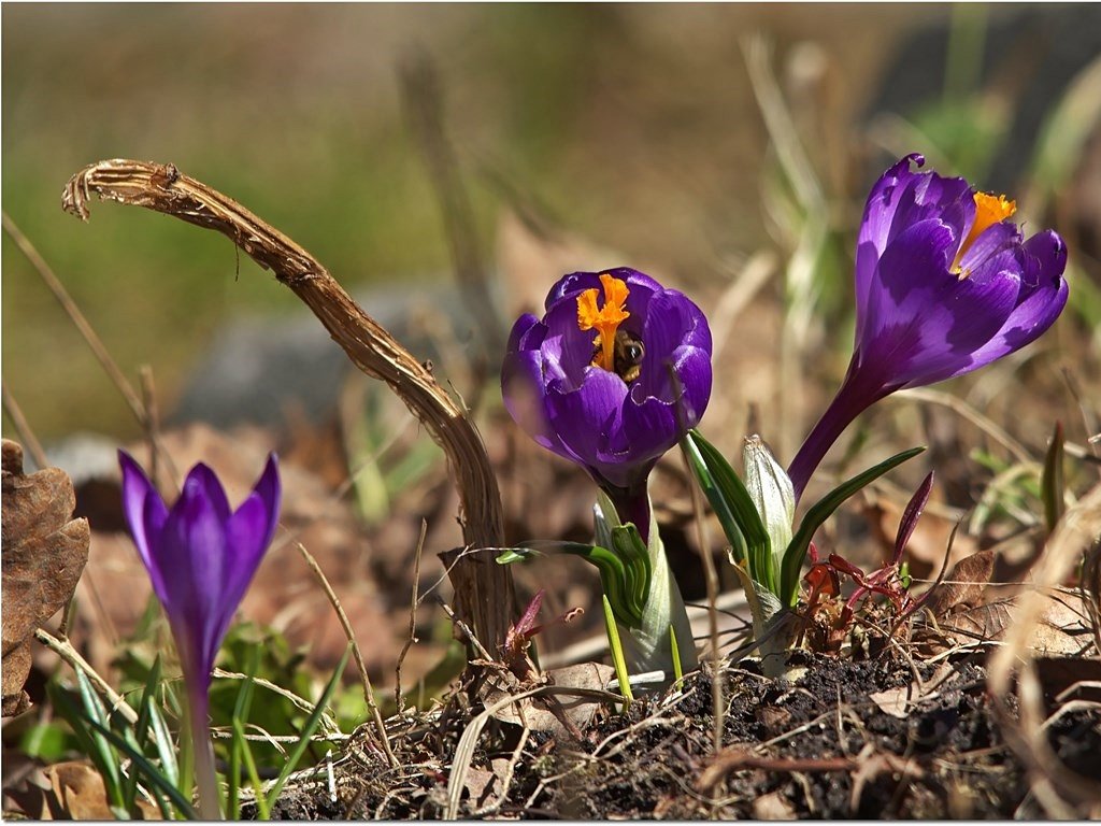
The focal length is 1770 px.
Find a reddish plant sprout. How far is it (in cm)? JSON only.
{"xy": [875, 583], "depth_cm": 34.7}
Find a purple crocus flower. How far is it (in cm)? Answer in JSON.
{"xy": [201, 573], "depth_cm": 30.4}
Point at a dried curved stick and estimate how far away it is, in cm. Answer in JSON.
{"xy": [356, 342], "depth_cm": 34.4}
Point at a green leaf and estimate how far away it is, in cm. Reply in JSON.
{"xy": [306, 732], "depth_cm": 33.2}
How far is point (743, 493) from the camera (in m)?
0.341
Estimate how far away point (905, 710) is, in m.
0.328
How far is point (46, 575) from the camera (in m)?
0.347
